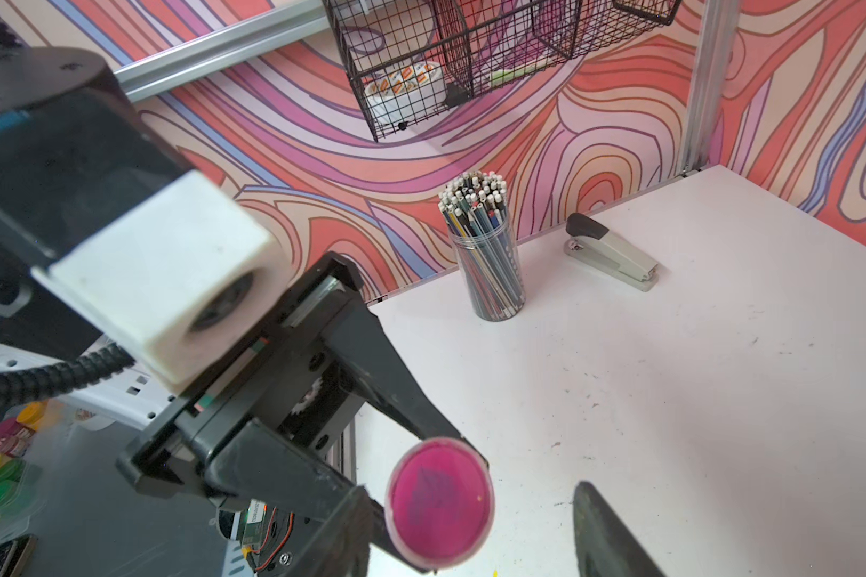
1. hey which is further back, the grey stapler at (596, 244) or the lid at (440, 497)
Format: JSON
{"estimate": "grey stapler"}
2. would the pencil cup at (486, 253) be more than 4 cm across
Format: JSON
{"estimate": true}
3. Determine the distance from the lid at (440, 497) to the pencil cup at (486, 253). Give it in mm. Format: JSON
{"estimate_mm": 366}
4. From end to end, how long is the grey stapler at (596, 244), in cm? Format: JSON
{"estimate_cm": 14.6}
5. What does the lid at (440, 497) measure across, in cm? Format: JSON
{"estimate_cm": 3.2}
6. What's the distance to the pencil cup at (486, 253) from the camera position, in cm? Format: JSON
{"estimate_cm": 45.5}
